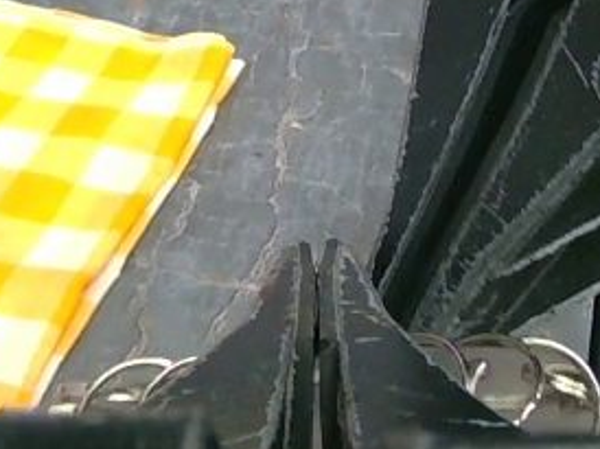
the surface at column 358, row 145 distance from the surface at column 537, row 222: 11 inches
the surface at column 228, row 270 distance from the surface at column 270, row 22: 7 inches
the surface at column 358, row 439 distance from the surface at column 244, row 90: 15 inches
depth at the surface at column 358, row 145: 16 inches
the surface at column 228, row 270 depth: 14 inches
